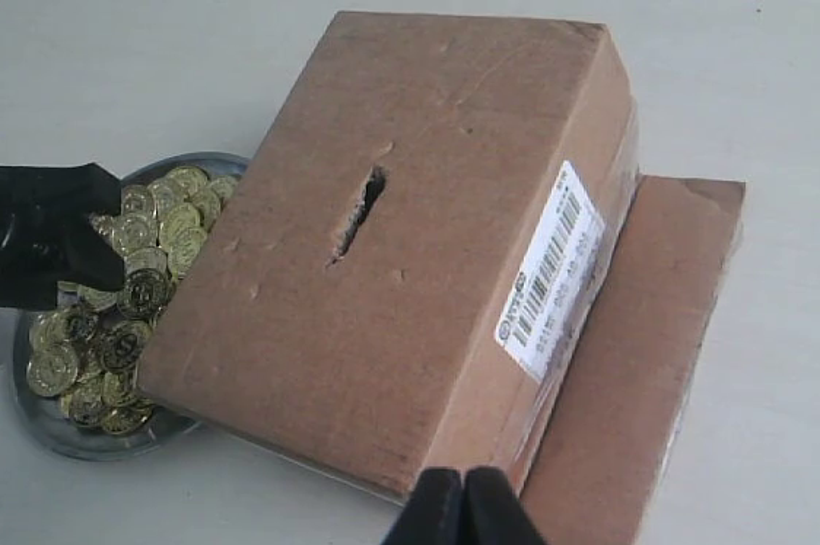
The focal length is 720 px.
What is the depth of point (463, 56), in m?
0.30
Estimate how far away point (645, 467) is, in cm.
30.7
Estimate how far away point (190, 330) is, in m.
0.28
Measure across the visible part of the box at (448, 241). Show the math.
Real span ~ 15.7 cm
Opposite edges: (250, 165), (591, 297)
Span in pixels = sqrt((591 - 250)**2 + (297 - 165)**2) = 366 px
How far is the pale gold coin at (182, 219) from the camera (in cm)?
44.4
